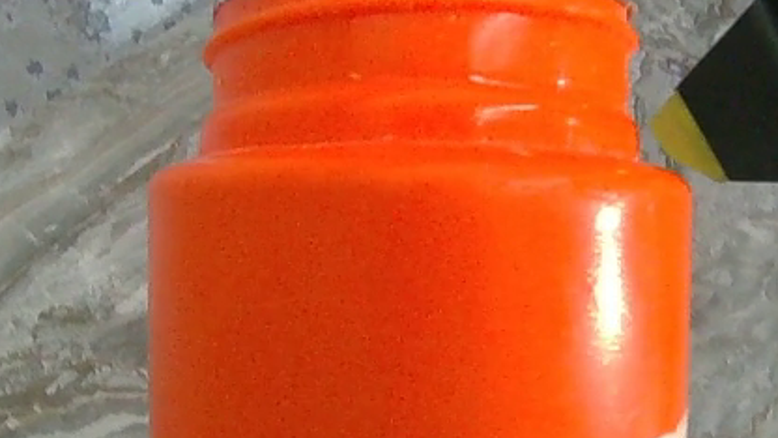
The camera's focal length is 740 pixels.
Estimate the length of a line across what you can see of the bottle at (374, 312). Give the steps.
True span ≈ 4.7 cm
Endpoints: (149, 311), (686, 314)
Apparent span = √((686 - 149)² + (314 - 311)²) = 537 px
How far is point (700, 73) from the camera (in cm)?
22.7
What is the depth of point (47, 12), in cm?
52.5
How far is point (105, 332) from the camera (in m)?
0.391
